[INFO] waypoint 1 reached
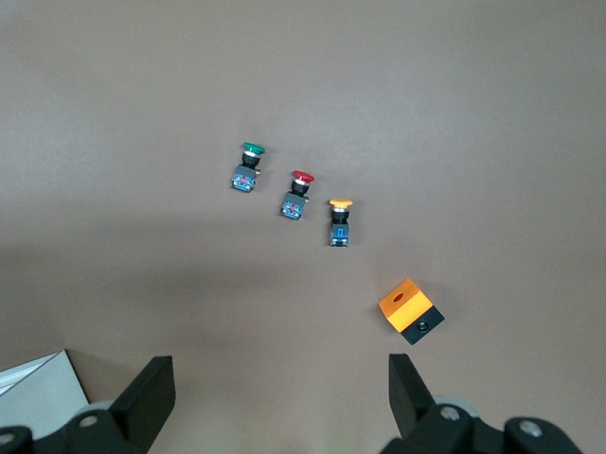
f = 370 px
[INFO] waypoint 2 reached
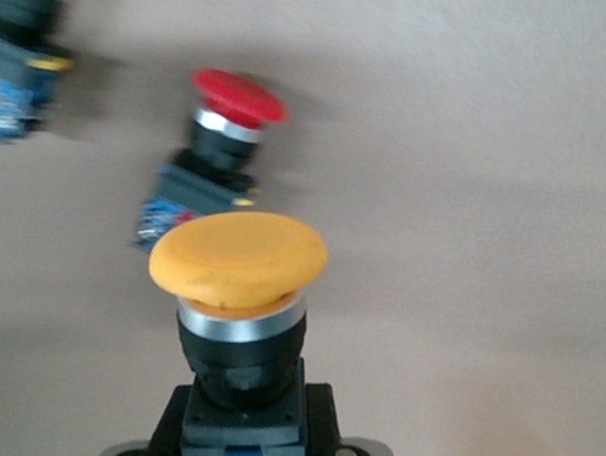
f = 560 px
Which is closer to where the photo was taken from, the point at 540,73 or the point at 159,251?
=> the point at 159,251
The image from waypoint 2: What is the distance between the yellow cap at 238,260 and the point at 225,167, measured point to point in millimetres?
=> 108 mm
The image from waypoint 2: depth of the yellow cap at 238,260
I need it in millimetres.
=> 117 mm
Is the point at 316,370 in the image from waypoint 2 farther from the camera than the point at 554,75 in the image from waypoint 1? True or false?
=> false
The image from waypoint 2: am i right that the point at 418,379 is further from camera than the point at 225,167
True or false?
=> true
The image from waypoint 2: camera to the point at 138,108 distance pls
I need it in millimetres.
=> 238 mm
